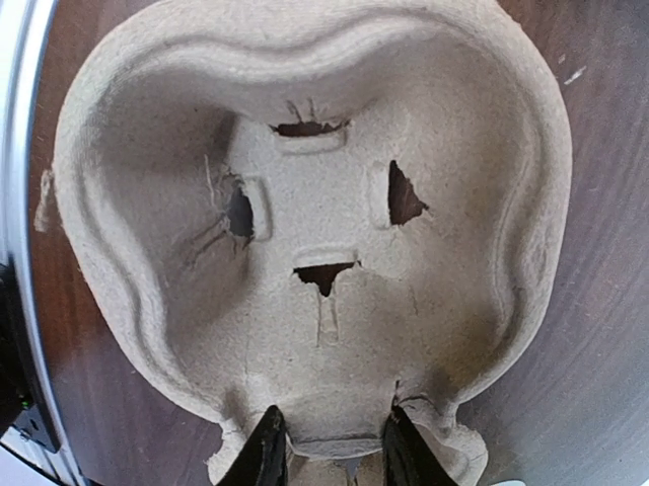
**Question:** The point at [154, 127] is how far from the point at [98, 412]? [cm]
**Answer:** 21.3 centimeters

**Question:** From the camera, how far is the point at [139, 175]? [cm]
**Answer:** 6.5 centimeters

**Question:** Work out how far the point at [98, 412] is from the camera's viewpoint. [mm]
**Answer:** 174 millimeters

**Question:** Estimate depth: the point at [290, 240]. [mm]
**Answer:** 109 millimeters

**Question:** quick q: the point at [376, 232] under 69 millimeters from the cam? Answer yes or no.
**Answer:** no

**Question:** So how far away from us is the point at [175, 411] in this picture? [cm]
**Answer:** 16.5 centimeters

